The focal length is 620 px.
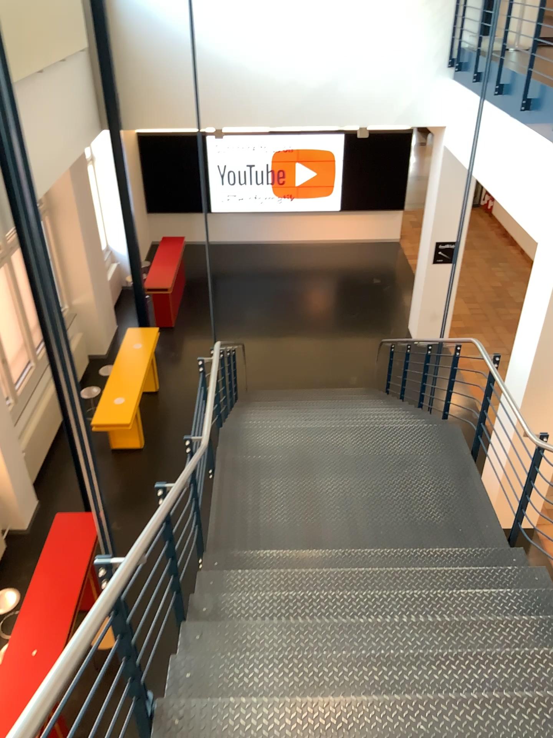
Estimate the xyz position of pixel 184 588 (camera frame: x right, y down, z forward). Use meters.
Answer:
(-0.51, 1.26, 3.43)

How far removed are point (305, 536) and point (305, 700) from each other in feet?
6.06

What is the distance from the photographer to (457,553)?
13.5 feet

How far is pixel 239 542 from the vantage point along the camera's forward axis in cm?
427

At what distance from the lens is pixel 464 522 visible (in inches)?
177

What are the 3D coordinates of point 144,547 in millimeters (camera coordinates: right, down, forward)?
(-416, 591, 1948)

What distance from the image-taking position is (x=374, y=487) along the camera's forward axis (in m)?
4.93

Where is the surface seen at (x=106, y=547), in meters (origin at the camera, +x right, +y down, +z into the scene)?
(-0.56, 0.62, 2.06)

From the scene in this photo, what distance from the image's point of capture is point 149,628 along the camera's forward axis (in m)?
2.53

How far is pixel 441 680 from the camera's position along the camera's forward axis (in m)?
2.63

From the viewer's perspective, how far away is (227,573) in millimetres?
3799

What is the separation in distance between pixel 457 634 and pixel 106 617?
6.23 feet

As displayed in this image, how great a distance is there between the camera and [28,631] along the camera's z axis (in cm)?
155

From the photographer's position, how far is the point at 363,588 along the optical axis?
11.8 ft

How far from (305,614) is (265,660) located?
52 cm
